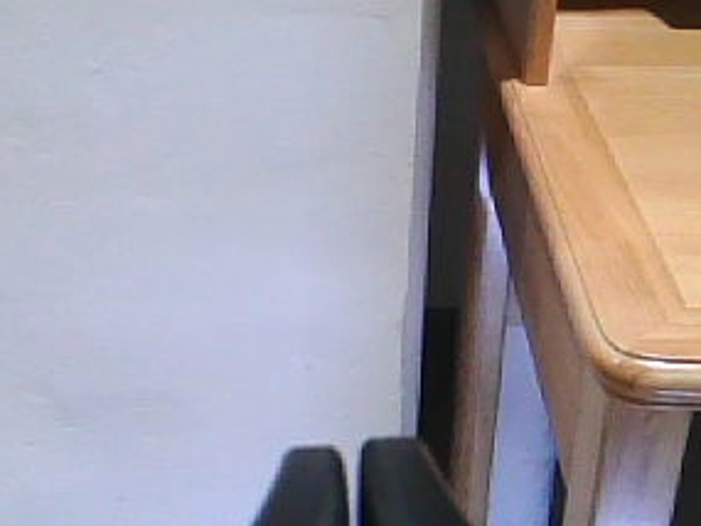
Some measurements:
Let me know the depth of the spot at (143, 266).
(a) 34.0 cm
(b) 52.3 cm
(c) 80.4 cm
(c) 80.4 cm
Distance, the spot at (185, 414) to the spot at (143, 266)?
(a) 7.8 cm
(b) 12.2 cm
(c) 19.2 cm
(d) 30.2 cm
(b) 12.2 cm
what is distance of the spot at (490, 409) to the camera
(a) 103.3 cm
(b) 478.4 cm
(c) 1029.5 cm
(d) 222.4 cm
(a) 103.3 cm
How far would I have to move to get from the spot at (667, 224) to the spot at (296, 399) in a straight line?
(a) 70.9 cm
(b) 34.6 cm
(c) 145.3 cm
(b) 34.6 cm
